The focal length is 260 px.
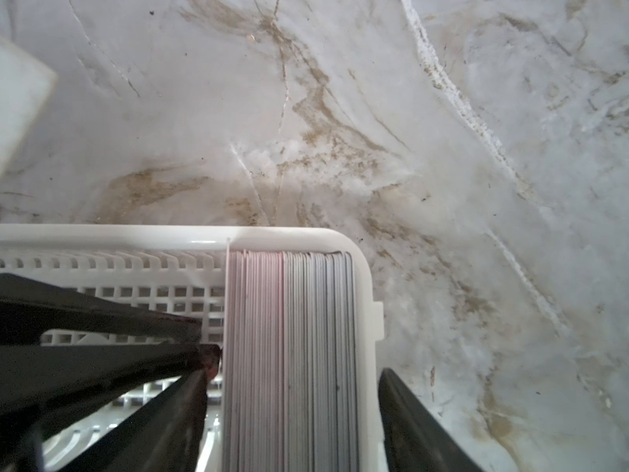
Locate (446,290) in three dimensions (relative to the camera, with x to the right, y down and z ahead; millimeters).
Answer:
(74, 29, 157)

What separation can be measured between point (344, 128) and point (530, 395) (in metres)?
0.173

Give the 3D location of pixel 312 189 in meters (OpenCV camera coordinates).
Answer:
(-0.002, -0.025, 0.155)

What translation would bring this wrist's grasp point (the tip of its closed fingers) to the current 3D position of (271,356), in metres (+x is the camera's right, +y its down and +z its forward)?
(-0.007, -0.013, -0.008)

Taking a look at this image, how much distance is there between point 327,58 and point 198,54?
0.080 m

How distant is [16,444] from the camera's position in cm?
5.7

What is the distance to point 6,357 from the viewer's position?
6.2cm

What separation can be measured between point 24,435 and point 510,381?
0.666ft

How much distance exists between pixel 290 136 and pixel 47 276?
152 mm

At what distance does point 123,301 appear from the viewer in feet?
0.438

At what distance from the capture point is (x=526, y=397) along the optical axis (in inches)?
6.07

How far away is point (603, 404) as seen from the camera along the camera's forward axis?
0.520 ft

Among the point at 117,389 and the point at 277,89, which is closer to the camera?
the point at 117,389

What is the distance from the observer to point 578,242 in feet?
0.555

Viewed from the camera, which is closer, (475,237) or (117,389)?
(117,389)

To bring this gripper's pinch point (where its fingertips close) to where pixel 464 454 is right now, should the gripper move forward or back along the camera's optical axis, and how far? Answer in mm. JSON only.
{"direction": "back", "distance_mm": 31}

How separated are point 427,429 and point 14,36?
0.277m

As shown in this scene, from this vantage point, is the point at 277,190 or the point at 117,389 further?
the point at 277,190

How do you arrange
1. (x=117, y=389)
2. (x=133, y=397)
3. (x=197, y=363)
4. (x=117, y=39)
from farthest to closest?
1. (x=117, y=39)
2. (x=133, y=397)
3. (x=197, y=363)
4. (x=117, y=389)

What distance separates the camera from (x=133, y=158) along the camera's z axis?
5.71 inches

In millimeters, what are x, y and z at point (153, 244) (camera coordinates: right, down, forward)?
(-67, 3, 104)

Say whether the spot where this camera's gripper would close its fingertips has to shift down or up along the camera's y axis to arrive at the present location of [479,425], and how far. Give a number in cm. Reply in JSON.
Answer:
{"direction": "down", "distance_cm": 4.4}

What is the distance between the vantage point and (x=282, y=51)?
0.164m

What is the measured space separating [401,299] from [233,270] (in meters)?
0.101

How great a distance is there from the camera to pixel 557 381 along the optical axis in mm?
157

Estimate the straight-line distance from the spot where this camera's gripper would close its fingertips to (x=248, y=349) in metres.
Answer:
0.023

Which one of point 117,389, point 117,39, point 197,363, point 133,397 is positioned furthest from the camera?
point 117,39
